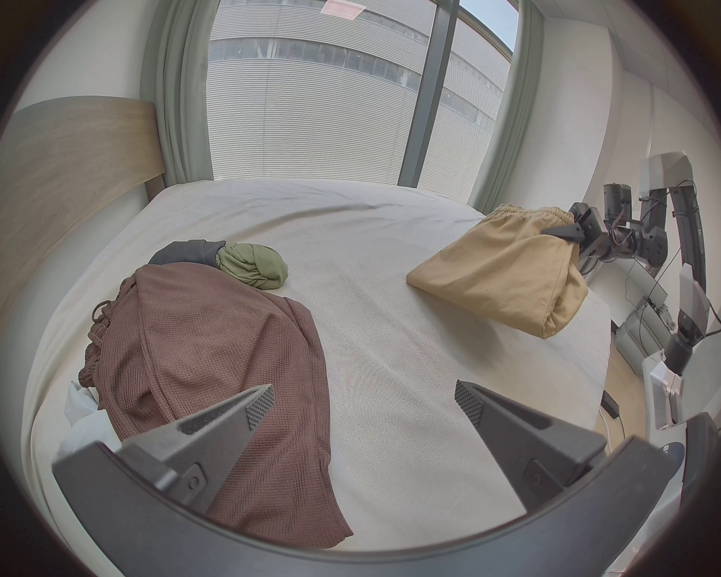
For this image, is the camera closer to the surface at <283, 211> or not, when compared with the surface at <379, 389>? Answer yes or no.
No.

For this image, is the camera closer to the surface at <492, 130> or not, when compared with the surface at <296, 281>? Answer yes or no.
No.

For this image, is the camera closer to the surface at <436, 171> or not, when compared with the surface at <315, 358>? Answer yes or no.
No.

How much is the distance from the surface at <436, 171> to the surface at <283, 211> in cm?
About 139.9 cm.

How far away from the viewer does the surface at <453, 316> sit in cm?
About 32.6 cm.

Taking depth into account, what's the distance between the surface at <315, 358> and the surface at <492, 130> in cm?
About 222.9 cm.

